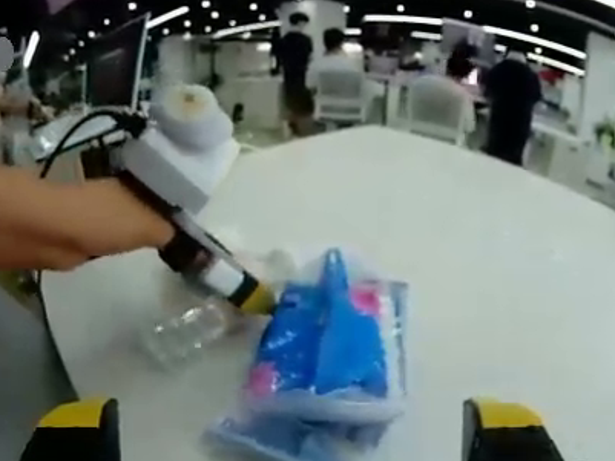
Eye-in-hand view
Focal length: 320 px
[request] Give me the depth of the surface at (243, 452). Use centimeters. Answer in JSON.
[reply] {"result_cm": 18.6}
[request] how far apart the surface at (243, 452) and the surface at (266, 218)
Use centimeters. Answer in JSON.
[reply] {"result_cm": 35.8}
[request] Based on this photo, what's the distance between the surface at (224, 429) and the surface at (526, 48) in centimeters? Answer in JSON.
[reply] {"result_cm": 624.0}
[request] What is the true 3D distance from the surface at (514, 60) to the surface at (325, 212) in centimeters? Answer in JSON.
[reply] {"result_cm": 252.7}
